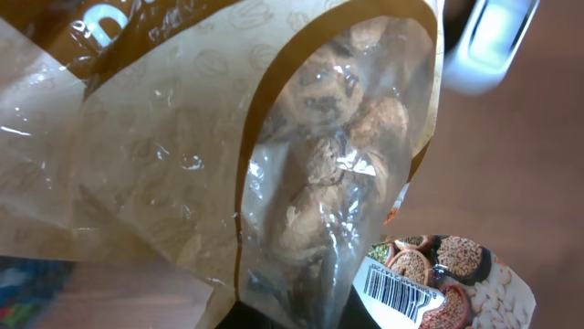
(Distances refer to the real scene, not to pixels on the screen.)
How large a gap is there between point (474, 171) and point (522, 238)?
15.3 centimetres

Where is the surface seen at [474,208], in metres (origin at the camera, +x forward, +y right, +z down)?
(0.519, 0.320, 0.077)

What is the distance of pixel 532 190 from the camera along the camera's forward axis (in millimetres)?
546

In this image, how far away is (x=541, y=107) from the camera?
0.566 metres

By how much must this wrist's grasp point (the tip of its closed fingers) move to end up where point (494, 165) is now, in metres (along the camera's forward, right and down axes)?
(0.439, 0.366, -0.032)

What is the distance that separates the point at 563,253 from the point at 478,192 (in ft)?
0.686

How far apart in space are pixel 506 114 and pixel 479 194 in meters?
0.163

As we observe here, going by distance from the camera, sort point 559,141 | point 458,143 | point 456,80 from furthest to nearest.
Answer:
point 559,141, point 458,143, point 456,80

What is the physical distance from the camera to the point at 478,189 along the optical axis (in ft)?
1.719

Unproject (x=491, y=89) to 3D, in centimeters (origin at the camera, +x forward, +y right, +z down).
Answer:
(54.8, 36.9, -14.2)

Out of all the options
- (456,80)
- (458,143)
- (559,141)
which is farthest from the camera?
(559,141)

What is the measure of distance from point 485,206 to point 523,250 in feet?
0.356

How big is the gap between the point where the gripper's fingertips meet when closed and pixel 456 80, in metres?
0.476

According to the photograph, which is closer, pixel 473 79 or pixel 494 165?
pixel 473 79

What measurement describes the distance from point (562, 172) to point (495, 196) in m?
0.160

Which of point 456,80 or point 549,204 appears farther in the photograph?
point 549,204

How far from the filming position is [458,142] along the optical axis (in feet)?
1.719

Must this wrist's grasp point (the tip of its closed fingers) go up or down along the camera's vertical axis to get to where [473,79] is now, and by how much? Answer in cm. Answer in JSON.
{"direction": "up", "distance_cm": 16.9}

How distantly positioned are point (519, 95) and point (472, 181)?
200 mm

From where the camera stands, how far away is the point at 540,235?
54.1 cm

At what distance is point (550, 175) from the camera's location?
556 millimetres

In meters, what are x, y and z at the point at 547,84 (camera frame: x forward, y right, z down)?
(0.573, 0.497, -0.158)

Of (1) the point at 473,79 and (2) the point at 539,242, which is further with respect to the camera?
(2) the point at 539,242

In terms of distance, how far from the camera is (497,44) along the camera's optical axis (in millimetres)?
457

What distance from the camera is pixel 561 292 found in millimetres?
536

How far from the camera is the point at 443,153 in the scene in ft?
1.693
